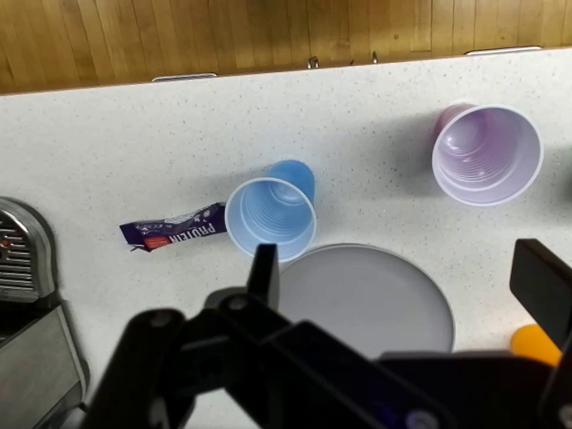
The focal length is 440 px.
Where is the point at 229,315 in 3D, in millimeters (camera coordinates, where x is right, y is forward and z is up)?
(-14, 113, -26)

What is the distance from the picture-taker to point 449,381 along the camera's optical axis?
0.290 feet

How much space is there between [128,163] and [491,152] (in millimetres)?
430

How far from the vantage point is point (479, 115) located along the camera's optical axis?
0.447 metres

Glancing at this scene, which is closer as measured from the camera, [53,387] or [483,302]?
[483,302]

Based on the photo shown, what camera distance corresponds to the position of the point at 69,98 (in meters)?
0.544

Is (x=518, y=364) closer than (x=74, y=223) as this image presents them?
Yes

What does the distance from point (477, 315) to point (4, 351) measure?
584 mm

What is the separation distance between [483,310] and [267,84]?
39.1 cm

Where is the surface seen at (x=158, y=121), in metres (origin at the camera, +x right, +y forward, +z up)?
(-0.153, 0.539, 0.113)

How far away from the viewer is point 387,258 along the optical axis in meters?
0.546

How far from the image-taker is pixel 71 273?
646 mm

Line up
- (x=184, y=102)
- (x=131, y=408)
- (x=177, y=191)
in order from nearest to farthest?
(x=131, y=408)
(x=184, y=102)
(x=177, y=191)

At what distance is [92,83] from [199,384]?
4.930 feet

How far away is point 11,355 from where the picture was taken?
55.3 centimetres

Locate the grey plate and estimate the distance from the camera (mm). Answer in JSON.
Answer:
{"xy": [363, 298], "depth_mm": 571}

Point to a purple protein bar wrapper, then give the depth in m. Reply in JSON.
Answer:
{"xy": [178, 230], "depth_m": 0.557}

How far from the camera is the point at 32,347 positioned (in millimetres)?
589

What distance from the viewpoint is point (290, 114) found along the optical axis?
0.506m
